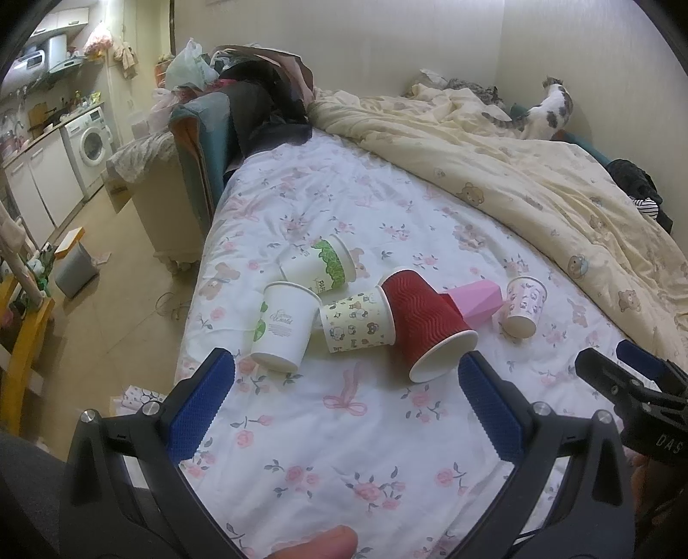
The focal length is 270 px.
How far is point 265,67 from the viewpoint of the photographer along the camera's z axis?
79.1 cm

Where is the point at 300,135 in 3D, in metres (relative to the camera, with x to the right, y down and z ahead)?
(-0.148, -0.459, 0.774)

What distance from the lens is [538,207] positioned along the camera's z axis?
465 millimetres

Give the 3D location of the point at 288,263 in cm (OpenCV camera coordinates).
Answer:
(-7.0, -1.5, 32.0)

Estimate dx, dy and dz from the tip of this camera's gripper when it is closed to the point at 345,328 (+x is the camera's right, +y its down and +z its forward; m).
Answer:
(0.000, 0.018, 0.133)

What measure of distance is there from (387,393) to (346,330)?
8.6 centimetres

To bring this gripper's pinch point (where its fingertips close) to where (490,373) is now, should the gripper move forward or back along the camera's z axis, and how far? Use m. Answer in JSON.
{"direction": "back", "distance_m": 0.044}

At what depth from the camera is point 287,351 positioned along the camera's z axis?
0.243 m

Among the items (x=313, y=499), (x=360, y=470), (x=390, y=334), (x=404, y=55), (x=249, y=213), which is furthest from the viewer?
(x=404, y=55)

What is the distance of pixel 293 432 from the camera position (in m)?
0.223

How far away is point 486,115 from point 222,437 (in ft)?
4.601

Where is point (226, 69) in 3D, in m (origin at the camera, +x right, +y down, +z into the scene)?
(-0.482, -0.832, 0.746)

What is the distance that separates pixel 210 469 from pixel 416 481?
0.632 feet

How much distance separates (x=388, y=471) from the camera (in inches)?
7.94

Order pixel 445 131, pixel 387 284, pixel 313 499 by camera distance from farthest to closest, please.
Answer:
pixel 445 131 > pixel 387 284 > pixel 313 499

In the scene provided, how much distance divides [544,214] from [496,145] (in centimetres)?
44.9

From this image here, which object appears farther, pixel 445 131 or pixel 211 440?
pixel 445 131

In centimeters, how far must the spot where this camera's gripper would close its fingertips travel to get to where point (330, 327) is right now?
13.6

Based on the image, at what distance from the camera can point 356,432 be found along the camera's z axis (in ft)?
0.758

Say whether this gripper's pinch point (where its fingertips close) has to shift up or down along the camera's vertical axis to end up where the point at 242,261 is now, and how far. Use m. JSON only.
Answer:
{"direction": "up", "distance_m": 0.055}

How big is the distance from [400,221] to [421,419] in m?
0.354

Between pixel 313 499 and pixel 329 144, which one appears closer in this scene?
pixel 313 499

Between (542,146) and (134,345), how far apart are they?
1.665 metres

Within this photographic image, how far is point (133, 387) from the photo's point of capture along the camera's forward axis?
474 millimetres

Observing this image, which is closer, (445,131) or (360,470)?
(360,470)

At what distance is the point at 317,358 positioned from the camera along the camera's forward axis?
287mm

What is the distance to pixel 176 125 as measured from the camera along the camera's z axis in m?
0.349
